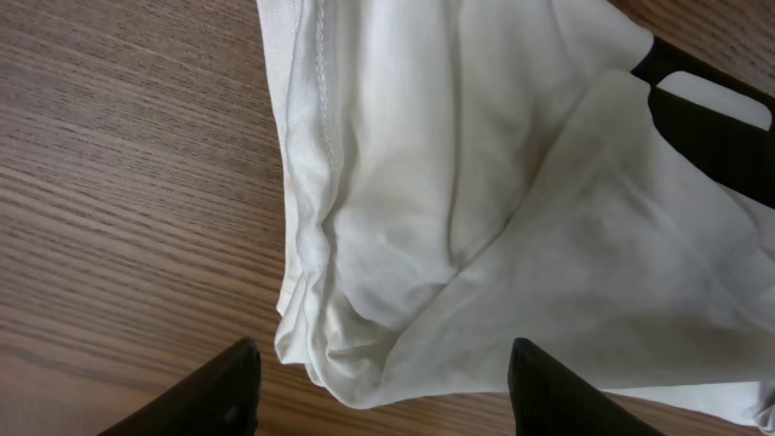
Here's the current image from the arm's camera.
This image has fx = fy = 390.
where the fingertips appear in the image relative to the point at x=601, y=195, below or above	below
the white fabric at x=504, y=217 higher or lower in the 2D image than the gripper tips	higher
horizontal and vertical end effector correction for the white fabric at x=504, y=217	4.7 centimetres right, then 0.4 centimetres up
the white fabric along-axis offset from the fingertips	7.1 centimetres
